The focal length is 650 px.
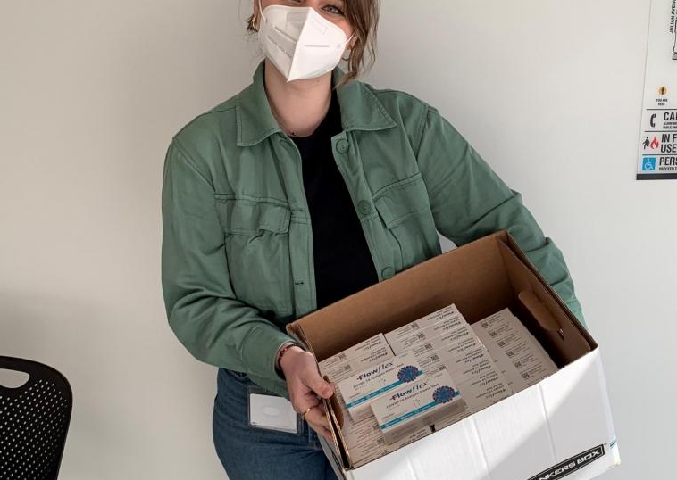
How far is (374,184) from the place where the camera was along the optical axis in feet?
3.90

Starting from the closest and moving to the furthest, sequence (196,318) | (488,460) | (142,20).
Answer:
(488,460) < (196,318) < (142,20)

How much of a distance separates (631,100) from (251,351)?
93 centimetres

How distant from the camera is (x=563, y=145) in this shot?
1406 millimetres

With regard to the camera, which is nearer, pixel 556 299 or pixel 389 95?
pixel 556 299

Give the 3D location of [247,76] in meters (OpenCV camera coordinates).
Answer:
(-0.20, -0.36, 1.42)

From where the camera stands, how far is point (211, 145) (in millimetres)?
1170

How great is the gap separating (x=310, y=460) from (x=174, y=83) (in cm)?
85

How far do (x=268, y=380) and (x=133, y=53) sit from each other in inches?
30.1

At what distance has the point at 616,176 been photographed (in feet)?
4.65

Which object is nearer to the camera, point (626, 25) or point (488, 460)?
point (488, 460)

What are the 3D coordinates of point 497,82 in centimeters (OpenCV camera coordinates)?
(33, -33, 137)

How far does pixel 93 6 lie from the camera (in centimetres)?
138

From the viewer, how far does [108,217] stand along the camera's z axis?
1547mm

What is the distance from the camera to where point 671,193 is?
55.9 inches

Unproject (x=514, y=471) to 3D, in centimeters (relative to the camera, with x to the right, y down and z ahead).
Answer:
(24, 32, 90)

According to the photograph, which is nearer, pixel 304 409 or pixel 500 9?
pixel 304 409

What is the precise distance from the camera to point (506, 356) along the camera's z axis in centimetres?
112

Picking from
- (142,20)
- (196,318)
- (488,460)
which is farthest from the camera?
(142,20)

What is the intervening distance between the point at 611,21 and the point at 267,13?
0.70 m

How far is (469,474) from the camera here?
881mm

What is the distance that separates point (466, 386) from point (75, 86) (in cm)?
106

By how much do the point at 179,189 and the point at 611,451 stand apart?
814 millimetres
